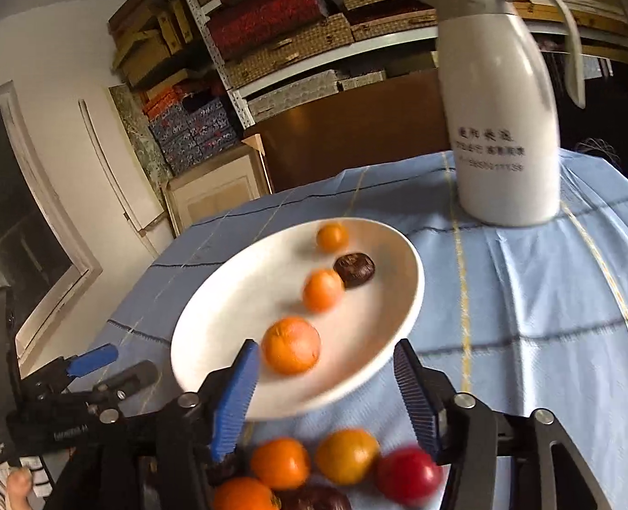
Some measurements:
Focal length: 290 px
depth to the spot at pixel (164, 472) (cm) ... 4.4
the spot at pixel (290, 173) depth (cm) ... 118.8
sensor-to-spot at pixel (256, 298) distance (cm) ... 32.6
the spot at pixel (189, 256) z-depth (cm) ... 54.2
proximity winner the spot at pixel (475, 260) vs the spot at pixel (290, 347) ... spot at pixel (290, 347)
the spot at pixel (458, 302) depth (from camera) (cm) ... 22.2
